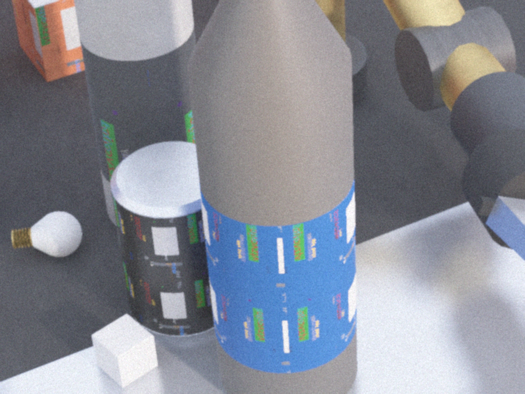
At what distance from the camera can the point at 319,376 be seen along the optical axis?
0.874 m

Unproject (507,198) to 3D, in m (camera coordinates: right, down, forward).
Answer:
(0.141, 0.001, 0.838)

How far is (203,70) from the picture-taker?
2.488ft

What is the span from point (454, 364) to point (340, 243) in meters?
0.146

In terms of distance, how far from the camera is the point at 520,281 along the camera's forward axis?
97.4cm

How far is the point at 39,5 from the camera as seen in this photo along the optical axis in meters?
1.144

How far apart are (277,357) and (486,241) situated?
21.8 centimetres

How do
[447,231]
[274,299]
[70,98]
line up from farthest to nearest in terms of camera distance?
[70,98]
[447,231]
[274,299]

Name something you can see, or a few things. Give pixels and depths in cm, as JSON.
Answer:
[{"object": "block", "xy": [125, 350], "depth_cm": 90.5}, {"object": "bulb", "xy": [51, 235], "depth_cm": 99.9}]

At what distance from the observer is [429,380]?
0.909 meters

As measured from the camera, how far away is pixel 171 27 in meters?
0.932

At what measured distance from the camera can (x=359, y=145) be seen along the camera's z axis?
1100mm

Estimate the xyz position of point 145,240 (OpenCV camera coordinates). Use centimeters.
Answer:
(-7.2, 2.7, 89.7)

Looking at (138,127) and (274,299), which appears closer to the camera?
(274,299)

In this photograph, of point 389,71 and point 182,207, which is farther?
point 389,71

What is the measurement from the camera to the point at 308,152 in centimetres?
76.5

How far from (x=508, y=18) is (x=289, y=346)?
482 millimetres

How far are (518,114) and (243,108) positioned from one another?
232mm
